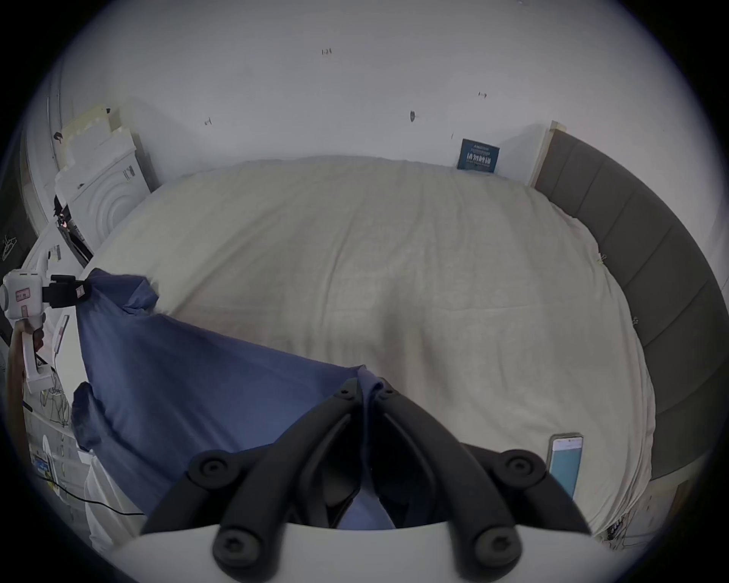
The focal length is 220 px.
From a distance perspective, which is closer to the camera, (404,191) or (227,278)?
(227,278)

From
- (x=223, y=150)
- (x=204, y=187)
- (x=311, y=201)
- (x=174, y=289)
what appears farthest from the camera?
(x=223, y=150)

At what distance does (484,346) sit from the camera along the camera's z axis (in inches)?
10.55

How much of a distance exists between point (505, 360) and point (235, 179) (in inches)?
37.35

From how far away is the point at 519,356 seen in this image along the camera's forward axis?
0.831 ft

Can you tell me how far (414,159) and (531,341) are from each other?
0.84m

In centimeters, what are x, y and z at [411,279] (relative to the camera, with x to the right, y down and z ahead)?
(7.5, -2.0, 33.9)

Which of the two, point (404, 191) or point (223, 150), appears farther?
point (223, 150)

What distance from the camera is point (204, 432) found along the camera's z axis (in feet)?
0.61

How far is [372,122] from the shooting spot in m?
0.70

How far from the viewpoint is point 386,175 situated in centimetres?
61.4

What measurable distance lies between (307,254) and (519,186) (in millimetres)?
816

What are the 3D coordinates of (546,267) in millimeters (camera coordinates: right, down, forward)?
(390, -53, 352)

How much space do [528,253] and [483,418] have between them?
14.21 inches

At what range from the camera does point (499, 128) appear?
613 mm

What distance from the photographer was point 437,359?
260 millimetres

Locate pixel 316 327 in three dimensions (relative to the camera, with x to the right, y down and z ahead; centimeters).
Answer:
(-6.5, 4.9, 28.8)

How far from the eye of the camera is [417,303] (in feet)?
1.02

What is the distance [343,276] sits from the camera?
1.124ft

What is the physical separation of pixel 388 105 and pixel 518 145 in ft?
1.94

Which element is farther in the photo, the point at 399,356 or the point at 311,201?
the point at 311,201

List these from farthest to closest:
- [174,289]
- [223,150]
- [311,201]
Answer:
1. [223,150]
2. [311,201]
3. [174,289]

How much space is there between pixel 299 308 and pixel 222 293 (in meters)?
0.15
